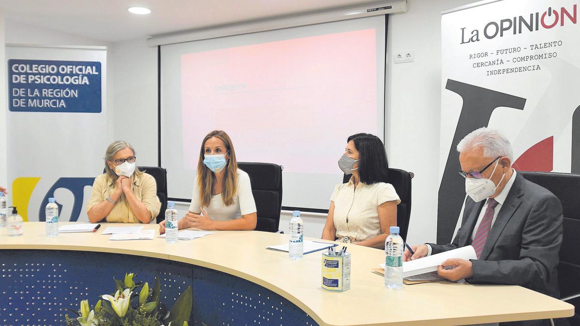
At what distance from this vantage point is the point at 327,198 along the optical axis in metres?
4.31

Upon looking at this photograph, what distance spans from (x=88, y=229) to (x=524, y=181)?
7.46 ft

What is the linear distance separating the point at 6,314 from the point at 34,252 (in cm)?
36

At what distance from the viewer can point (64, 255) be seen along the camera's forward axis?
7.41 ft

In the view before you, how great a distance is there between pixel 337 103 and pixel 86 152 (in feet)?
8.70

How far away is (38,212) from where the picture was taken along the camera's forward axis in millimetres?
4512

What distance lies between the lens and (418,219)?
3918 mm

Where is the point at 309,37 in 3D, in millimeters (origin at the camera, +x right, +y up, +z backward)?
(193, 1233, -4340)

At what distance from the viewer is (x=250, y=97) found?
4.75m

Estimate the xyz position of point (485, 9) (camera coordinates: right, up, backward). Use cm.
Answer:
(137, 108, -309)

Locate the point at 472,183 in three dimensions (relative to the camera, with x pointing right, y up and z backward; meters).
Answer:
(0.73, -0.08, -1.75)

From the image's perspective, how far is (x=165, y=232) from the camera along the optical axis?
7.54 feet

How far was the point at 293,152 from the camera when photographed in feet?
14.8

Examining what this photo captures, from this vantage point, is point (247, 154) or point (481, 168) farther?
point (247, 154)

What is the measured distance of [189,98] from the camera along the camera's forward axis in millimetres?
5141

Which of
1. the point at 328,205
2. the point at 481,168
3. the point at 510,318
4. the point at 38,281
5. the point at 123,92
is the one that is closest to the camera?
the point at 510,318

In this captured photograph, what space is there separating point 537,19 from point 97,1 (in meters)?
3.58

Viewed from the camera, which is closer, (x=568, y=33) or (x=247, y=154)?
(x=568, y=33)

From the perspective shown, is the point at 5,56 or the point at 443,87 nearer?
the point at 443,87

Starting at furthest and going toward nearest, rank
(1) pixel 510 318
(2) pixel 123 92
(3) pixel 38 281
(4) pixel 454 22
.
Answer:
(2) pixel 123 92 > (4) pixel 454 22 > (3) pixel 38 281 > (1) pixel 510 318

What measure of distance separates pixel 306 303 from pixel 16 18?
477 centimetres

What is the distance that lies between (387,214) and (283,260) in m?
0.82

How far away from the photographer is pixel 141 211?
9.26 feet
